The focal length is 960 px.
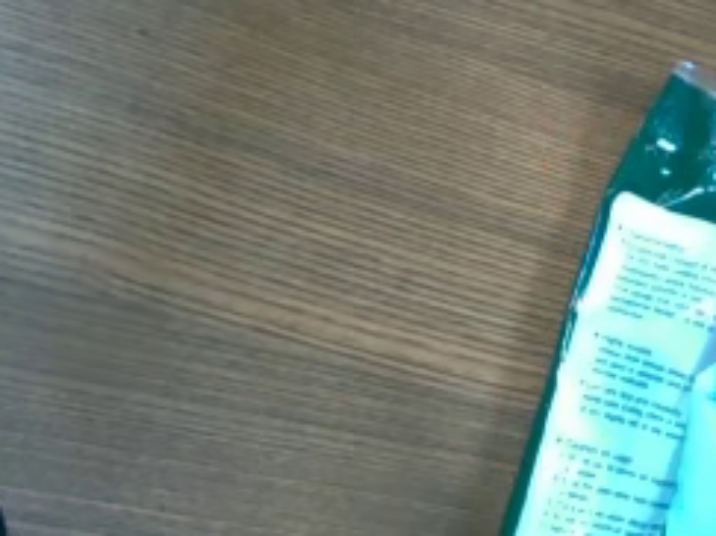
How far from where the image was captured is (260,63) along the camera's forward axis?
292 mm

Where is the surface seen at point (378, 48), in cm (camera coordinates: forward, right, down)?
(29.4, 0.7, -6.8)

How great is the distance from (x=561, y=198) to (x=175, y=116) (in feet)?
0.39

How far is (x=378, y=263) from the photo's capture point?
0.974 ft

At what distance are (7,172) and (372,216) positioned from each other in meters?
0.10

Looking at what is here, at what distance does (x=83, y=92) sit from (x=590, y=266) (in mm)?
158

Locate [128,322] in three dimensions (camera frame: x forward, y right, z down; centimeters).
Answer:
(29.2, -6.3, 1.5)

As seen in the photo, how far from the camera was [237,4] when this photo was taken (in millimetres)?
291

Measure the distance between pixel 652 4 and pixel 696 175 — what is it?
0.06m

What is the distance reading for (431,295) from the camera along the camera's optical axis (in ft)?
0.98

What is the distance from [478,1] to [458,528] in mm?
164

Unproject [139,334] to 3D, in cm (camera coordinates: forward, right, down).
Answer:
(29.3, -6.0, 1.8)

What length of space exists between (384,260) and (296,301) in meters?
0.03

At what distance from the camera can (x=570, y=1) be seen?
0.30 m

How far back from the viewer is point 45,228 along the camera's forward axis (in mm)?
289

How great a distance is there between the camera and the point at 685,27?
0.991ft

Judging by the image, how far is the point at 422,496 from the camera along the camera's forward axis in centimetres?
30.1

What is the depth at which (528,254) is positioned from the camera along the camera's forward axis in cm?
30.0
